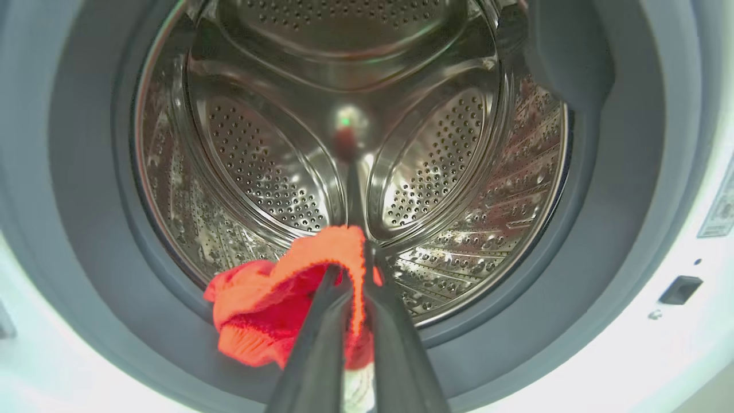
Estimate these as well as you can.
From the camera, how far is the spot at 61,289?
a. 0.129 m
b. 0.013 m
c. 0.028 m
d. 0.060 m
a. 0.129 m
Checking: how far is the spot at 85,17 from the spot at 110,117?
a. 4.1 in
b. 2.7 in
b. 2.7 in
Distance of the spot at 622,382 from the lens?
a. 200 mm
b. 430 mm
a. 200 mm
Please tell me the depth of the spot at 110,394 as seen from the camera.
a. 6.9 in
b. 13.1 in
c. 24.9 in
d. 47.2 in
a. 6.9 in
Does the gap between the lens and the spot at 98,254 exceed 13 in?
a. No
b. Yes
a. No
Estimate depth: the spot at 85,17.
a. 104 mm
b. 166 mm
a. 104 mm
